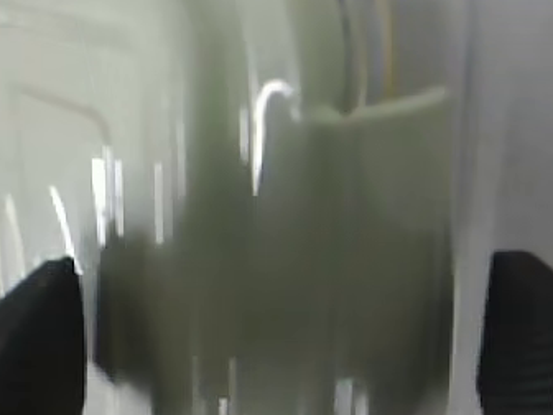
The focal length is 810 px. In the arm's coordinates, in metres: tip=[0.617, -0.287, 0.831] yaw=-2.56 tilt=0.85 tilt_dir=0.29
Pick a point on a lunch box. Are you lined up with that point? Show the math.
Lunch box: at (204, 201)
Going straight down, the gripper lands at: (280, 309)
Offset right in the picture ≈ 0.008 m (measured parallel to the ground, though from here the point appears left of the landing spot)
Offset up in the picture ≈ 0.023 m
Picture right, in the arm's axes = (cos(yaw), sin(yaw)) = (cos(-2.56), sin(-2.56)) = (-0.836, -0.549)
Picture up, in the arm's axes = (-sin(yaw), cos(yaw)) = (0.549, -0.836)
Move = offset right × picture right + offset up × picture up = 0.008 × (-0.836, -0.549) + 0.023 × (0.549, -0.836) = (0.006, -0.024) m
Goal = tip + move = (0.617, -0.287) + (0.006, -0.024) = (0.623, -0.311) m
Length of the move = √(0.006² + (-0.024)²) = 0.025 m
Lined up (within 0.02 m)? 0.025 ≥ 0.02, so no
